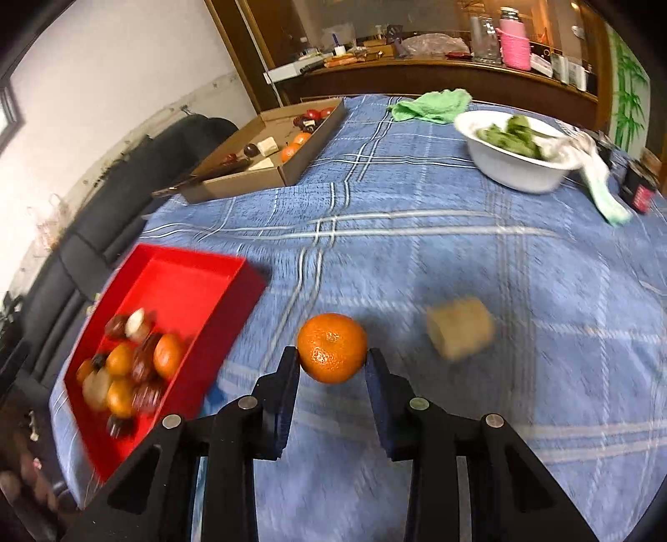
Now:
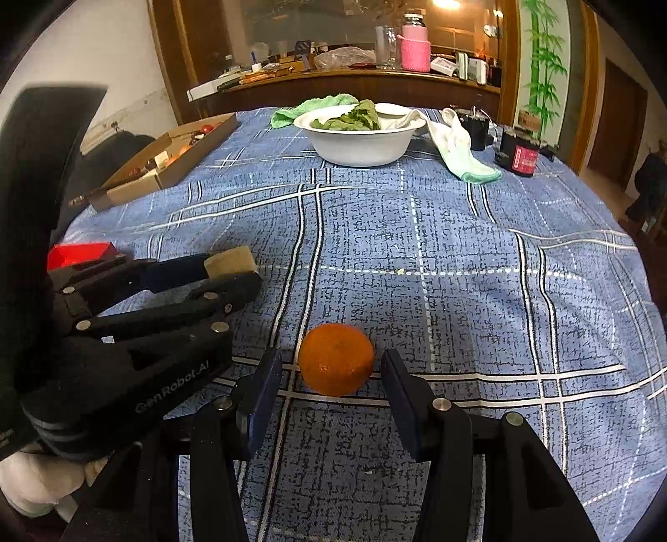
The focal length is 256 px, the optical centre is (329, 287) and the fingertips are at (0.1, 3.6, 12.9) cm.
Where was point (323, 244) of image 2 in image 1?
[530, 296]
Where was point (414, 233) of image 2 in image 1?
[599, 292]
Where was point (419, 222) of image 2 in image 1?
[606, 285]
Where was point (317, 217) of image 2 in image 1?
[521, 262]
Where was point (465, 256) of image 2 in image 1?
[630, 320]
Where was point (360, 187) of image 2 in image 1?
[558, 234]
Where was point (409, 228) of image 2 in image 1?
[596, 287]
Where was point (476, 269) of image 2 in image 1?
[635, 334]
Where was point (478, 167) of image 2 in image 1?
[617, 206]
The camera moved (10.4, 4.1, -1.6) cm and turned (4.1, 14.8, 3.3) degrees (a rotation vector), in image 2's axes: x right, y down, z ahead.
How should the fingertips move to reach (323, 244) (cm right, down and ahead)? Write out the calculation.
In image 1: (530, 296)
Lens distortion: too large to triangulate
Depth ≈ 18.7 cm
Right of the camera = (x − centre x) × depth / focal length = (323 − 329) × 18.7 / 256 = -0.4 cm
Down from the camera = (y − centre y) × depth / focal length = (244 − 287) × 18.7 / 256 = -3.1 cm
Offset = (right, down, depth) − fingertips = (-0.4, -3.1, 18.7) − (0.1, 3.6, 12.9) = (-0.5, -6.7, 5.8) cm
If I closed now, would that point be between the fingertips? no
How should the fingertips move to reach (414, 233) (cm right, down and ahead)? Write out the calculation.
In image 1: (599, 292)
Lens distortion: too large to triangulate
Depth ≈ 16.3 cm
Right of the camera ≈ 5.7 cm
Down from the camera ≈ -3.6 cm
Offset = (right, down, depth) − fingertips = (5.7, -3.6, 16.3) − (0.1, 3.6, 12.9) = (5.6, -7.2, 3.4) cm
If I closed now, would that point be between the fingertips? no
